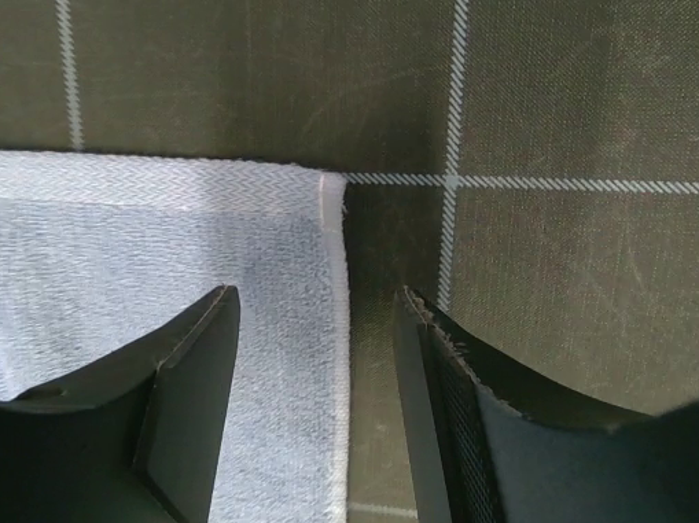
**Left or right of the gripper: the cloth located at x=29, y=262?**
left

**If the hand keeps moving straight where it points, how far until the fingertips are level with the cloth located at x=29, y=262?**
around 0.022 metres

